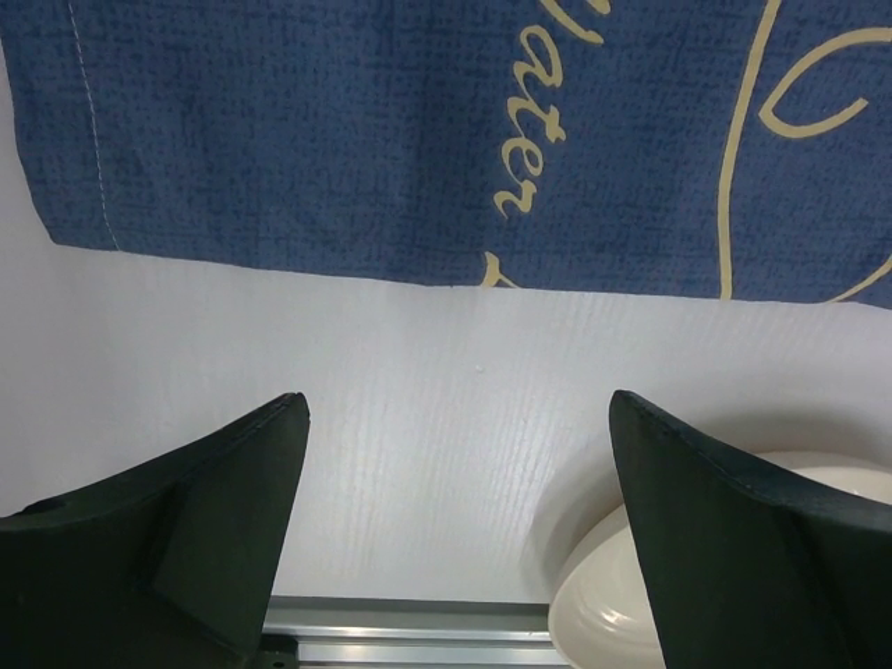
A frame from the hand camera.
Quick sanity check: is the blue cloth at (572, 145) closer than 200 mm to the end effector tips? yes
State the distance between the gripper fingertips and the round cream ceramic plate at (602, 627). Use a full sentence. The separation between the fingertips and the round cream ceramic plate at (602, 627) measures 239 mm.
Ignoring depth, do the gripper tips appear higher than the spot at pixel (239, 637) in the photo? Yes.
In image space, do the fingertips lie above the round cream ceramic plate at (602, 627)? Yes.
